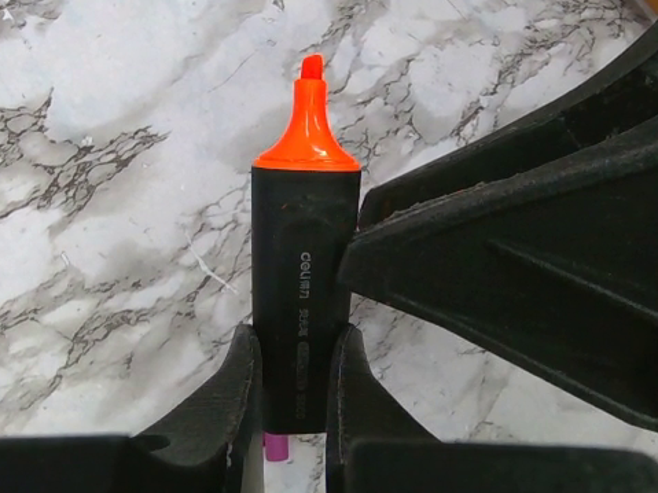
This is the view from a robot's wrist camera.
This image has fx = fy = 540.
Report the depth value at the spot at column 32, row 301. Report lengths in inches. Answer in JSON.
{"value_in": 9.6}
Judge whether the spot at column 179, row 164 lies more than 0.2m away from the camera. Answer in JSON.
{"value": true}
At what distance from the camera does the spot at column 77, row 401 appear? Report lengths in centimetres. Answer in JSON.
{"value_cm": 23.9}
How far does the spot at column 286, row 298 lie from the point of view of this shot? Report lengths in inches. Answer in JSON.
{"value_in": 5.4}
